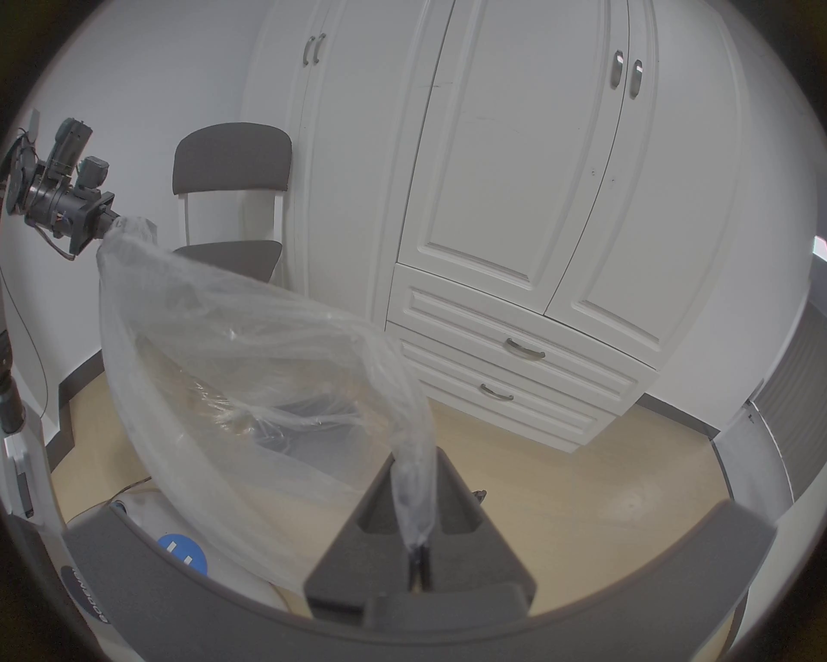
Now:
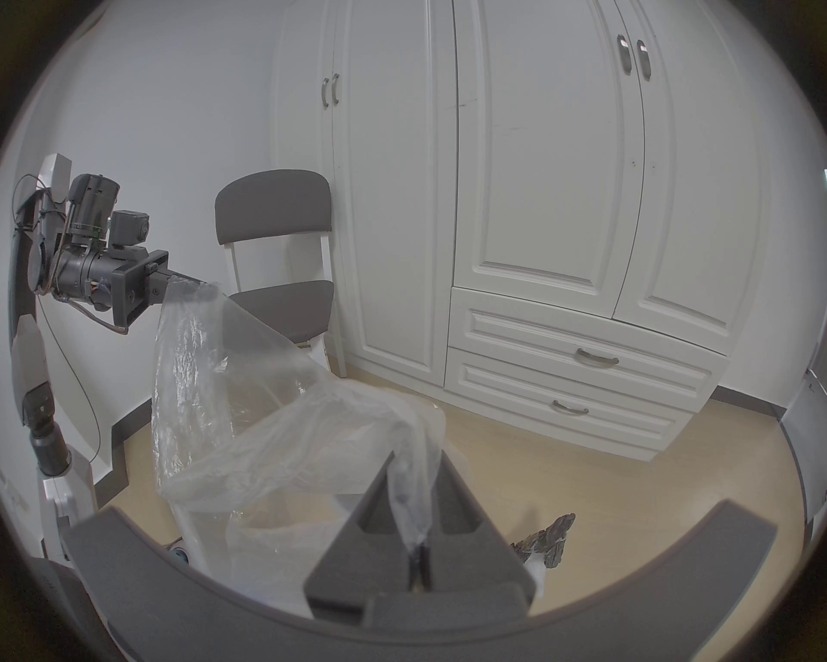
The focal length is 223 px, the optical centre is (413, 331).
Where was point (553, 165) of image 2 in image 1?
[512, 160]
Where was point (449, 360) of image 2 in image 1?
[387, 334]
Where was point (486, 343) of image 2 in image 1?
[423, 322]
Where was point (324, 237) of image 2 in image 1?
[279, 196]
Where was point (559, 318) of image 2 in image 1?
[493, 307]
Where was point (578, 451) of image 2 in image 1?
[502, 435]
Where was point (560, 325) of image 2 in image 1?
[493, 313]
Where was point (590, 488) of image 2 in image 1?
[510, 470]
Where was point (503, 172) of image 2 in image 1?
[462, 158]
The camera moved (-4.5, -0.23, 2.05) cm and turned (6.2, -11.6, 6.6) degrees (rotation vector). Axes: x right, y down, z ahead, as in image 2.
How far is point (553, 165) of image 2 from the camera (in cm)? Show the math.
In image 1: (512, 160)
Lens distortion: too large to triangulate
Estimated depth ≈ 34.0 cm
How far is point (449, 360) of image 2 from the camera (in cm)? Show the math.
In image 1: (387, 334)
Lens distortion: small
Corrected for the turn = (387, 334) rotated by (-6.2, 11.6, -6.6) degrees = (434, 359)
Parallax in x = 434 - 449 = -15 px
Pixels from centre = 434 - 413 = 21 px
Depth = (focal length * move right - pixels from centre * move ahead) / parallax = (223 * (-4.5) - 21 * 2.05) / (-15) = (-1003.5 - 43.05) / (-15) = -1046.55 / (-15) = 69.8 cm
